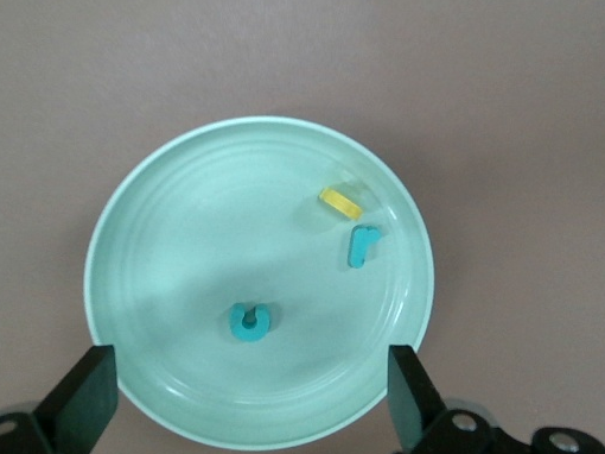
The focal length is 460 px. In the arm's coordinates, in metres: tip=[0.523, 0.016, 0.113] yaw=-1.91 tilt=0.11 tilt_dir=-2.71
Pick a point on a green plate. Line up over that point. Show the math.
Green plate: pixel (220, 224)
Spot straight below the gripper: (251, 253)
Offset right in the image ~ -0.017 m
Offset up in the image ~ 0.019 m
Image right, in the arm's axes = (cos(yaw), sin(yaw)) = (cos(-1.91), sin(-1.91)) = (-0.333, -0.943)
Image up, in the arm's axes = (-sin(yaw), cos(yaw)) = (0.943, -0.333)
Move = offset right * image right + offset up * image up = -0.017 * (-0.333, -0.943) + 0.019 * (0.943, -0.333) = (0.024, 0.010) m
New position = tip + move = (0.523, 0.016) + (0.024, 0.010) = (0.547, 0.026) m
Distance to move = sqrt(0.024**2 + 0.010**2) = 0.026 m
Already lined up (within 0.02 m)? 0.026 >= 0.02, so no
